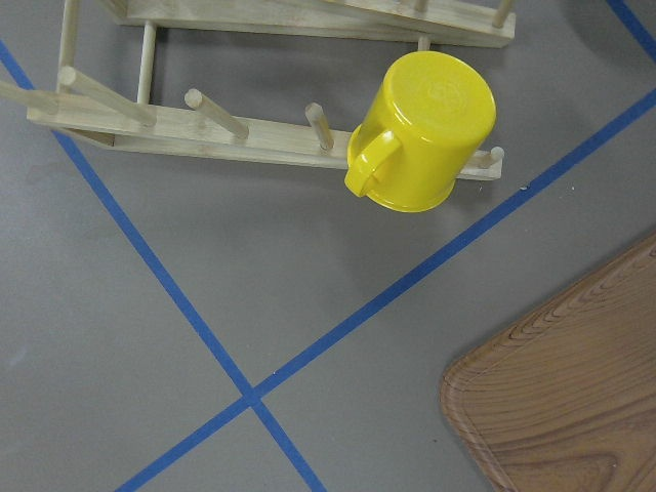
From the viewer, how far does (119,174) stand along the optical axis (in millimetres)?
384

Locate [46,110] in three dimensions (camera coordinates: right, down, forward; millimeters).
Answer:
(-168, -82, 283)

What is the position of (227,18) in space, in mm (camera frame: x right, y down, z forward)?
(-76, -173, 359)

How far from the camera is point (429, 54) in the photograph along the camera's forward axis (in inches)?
10.52

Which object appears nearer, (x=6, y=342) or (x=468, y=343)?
(x=468, y=343)

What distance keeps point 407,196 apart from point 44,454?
14.22 inches

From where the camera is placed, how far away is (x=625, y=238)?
13.79 inches

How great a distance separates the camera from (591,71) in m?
0.352

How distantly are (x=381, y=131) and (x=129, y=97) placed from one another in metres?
0.230

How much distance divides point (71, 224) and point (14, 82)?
12.8 centimetres

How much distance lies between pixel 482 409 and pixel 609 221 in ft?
0.549

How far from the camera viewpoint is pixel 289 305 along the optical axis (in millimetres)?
373

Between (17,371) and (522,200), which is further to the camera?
(17,371)

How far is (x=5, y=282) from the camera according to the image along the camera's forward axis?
393 mm

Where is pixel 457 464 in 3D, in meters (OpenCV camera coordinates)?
(0.099, 0.165, 0.361)

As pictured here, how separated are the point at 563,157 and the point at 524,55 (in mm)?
82

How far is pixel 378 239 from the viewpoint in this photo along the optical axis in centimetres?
36.6

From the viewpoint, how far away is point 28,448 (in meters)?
0.392

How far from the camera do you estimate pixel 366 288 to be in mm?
367

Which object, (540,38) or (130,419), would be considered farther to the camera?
(130,419)

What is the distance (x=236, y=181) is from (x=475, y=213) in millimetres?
186
